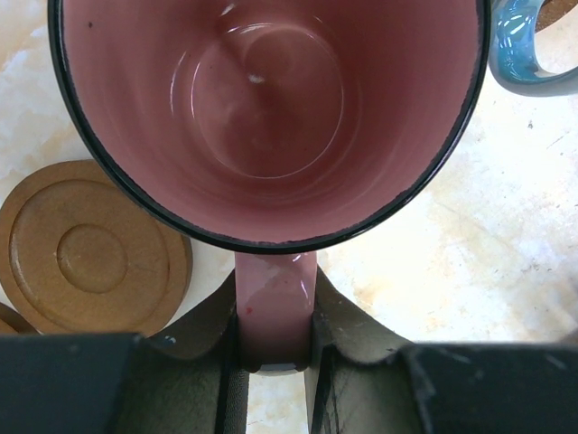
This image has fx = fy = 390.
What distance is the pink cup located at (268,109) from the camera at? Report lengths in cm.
About 15.0 cm.
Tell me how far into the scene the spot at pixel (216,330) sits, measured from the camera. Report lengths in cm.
About 8.1 cm.
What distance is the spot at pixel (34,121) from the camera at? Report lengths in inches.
About 8.1 in.
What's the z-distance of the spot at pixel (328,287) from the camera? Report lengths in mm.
About 112 mm.
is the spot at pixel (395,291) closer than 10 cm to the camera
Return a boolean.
False
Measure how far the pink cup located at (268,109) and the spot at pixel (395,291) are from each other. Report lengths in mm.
About 130 mm.
